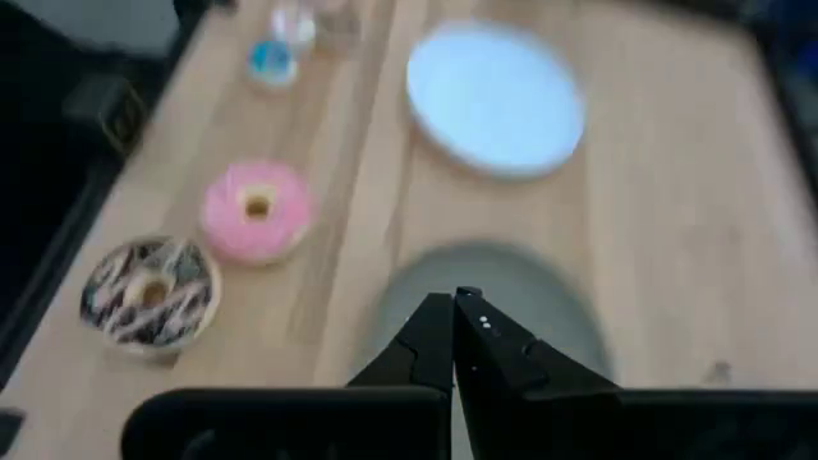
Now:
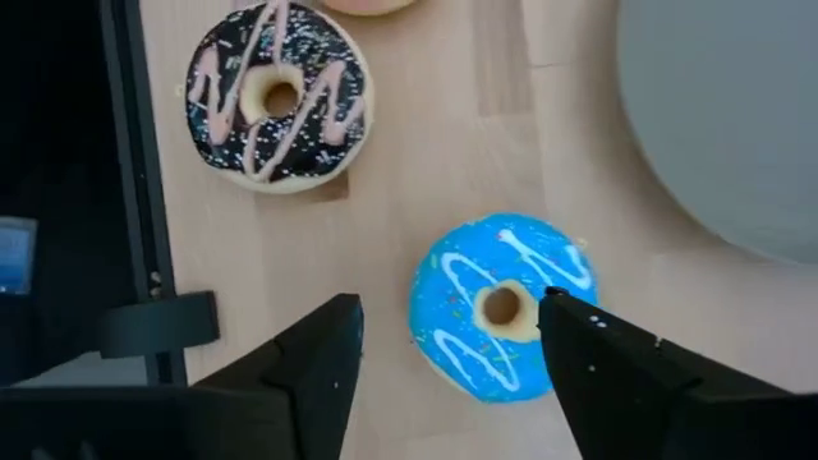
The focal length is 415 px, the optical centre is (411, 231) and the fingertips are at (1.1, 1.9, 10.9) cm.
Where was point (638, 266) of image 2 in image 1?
out of view
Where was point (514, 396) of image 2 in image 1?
out of view
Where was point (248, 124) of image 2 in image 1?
[123, 303]
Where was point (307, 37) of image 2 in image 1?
[187, 264]
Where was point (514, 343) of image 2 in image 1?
out of view
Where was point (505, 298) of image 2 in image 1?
out of view
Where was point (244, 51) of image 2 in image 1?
[146, 257]
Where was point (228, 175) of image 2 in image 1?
[92, 329]
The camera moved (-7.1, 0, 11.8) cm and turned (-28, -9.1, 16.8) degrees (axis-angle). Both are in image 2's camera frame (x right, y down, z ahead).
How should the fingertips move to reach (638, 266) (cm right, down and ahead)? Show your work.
Same point in image 1: out of view, so can't triangulate
Depth by eye ≈ 19.4 cm
Right of the camera = (x - centre x) · depth / focal length = (638 - 411) · 19.4 / 415 = 10.6 cm
Down from the camera = (y - centre y) · depth / focal length = (266 - 231) · 19.4 / 415 = 1.6 cm
From the fingertips = (right, down, depth) - fingertips = (10.6, 1.6, 19.4) - (1.1, 1.9, 10.9) = (9.5, -0.3, 8.5) cm
Would closing now pinch that exact spot? no
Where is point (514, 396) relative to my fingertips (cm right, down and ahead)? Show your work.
Same point in image 1: out of view, so can't triangulate
Depth by eye ≈ 17.2 cm
Right of the camera = (x - centre x) · depth / focal length = (514 - 411) · 17.2 / 415 = 4.3 cm
Down from the camera = (y - centre y) · depth / focal length = (396 - 231) · 17.2 / 415 = 6.8 cm
From the fingertips = (right, down, depth) - fingertips = (4.3, 6.8, 17.2) - (1.1, 1.9, 10.9) = (3.2, 4.9, 6.3) cm
Would closing now pinch that exact spot? no
